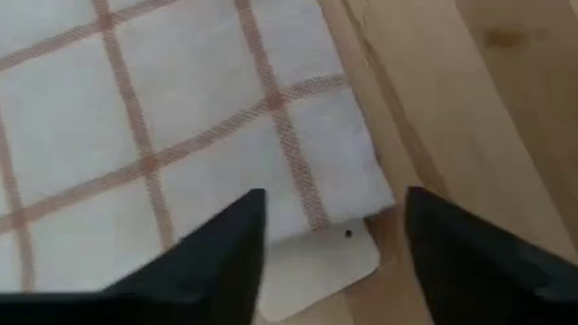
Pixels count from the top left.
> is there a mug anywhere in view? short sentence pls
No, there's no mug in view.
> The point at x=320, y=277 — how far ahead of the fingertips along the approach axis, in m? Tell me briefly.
Roughly 0.031 m ahead of the tips.
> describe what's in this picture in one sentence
A white cloth with brown check lines lies on a wooden surface, partly covering a flat white object with rounded corners, with dark gripper fingers at the bottom.
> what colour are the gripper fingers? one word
Black
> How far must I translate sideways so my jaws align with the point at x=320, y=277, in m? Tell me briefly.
Should be 0.003 m to the left.
